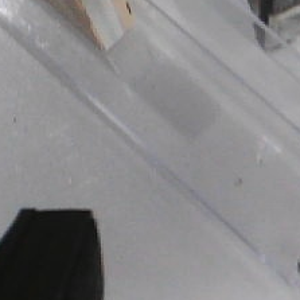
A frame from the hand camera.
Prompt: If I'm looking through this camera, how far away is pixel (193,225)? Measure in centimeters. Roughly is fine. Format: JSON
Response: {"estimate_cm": 31}

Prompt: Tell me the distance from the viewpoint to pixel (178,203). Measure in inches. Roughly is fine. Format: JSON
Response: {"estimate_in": 12}

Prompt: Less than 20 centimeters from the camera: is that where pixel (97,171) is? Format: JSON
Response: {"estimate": false}

